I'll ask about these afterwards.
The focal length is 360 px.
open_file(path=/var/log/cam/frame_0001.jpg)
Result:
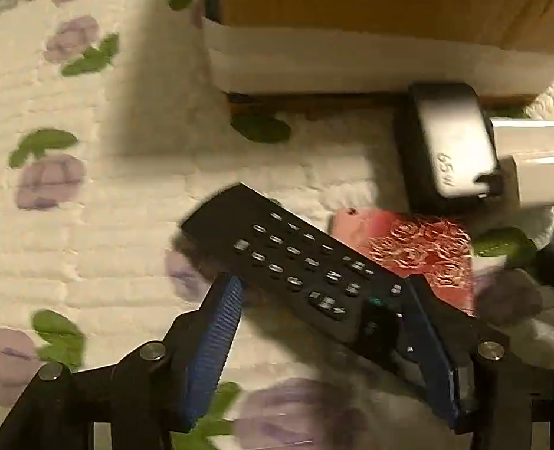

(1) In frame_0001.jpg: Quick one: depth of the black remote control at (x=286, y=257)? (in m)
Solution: 0.148 m.
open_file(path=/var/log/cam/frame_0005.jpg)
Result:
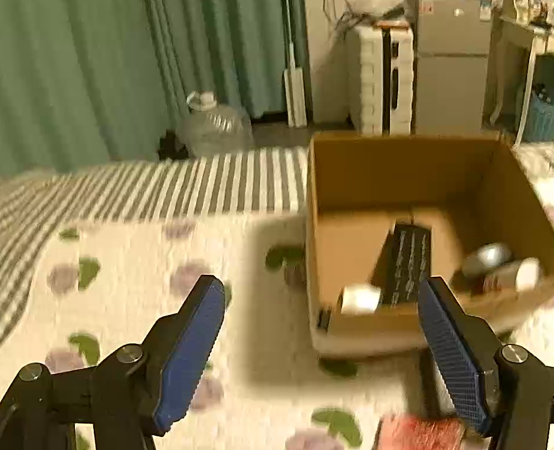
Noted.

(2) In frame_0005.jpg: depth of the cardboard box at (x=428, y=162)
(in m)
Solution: 0.370 m.
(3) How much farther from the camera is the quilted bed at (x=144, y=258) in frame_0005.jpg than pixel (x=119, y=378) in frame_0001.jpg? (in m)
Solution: 0.335 m.
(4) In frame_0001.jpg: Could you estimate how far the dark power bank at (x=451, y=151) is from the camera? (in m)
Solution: 0.160 m.
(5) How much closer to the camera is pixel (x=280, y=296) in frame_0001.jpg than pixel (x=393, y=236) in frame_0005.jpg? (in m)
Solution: 0.236 m.
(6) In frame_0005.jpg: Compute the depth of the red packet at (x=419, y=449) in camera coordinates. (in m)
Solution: 0.247 m.
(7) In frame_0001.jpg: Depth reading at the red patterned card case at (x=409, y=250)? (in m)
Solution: 0.166 m.
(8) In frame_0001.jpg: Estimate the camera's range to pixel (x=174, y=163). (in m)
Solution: 0.193 m.
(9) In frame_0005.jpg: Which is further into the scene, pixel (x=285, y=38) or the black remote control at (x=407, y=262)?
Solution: Pixel (x=285, y=38).
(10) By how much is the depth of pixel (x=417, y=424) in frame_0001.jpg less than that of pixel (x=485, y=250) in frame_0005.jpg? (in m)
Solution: 0.219 m.
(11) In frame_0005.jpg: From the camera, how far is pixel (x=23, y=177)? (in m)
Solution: 0.607 m.
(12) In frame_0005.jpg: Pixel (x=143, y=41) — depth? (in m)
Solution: 1.813 m.
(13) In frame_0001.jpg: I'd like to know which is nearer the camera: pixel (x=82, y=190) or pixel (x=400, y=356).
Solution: Pixel (x=400, y=356).
